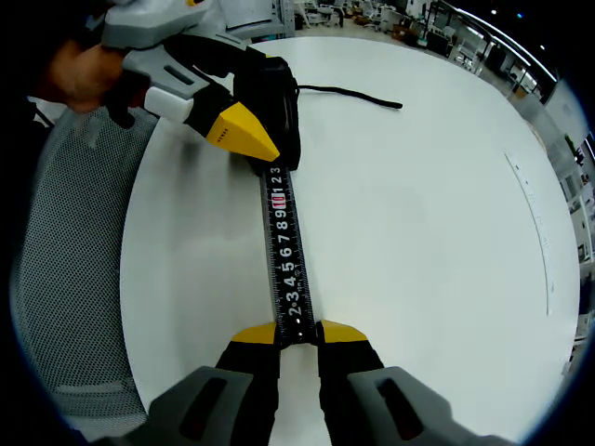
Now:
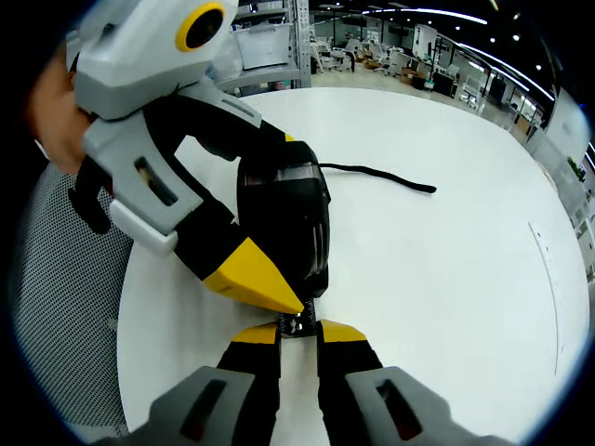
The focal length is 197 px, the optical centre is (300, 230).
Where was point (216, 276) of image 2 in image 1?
[217, 122]
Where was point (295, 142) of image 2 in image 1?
[273, 57]
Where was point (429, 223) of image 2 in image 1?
[396, 128]
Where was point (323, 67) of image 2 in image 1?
[309, 23]
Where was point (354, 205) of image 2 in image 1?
[328, 113]
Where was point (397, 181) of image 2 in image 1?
[368, 100]
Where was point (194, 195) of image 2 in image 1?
[204, 81]
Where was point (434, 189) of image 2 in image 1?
[401, 105]
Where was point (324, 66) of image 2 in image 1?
[311, 22]
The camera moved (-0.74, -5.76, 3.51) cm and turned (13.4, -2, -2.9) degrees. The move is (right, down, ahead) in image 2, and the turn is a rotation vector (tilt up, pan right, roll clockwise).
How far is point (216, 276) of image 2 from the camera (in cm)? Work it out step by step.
Match in image 1: (217, 122)
Lens distortion: too large to triangulate
Depth by eye ≈ 7.1 cm
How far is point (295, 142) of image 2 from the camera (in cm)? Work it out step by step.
Match in image 1: (273, 57)
Lens distortion: too large to triangulate
Depth by eye ≈ 10.2 cm
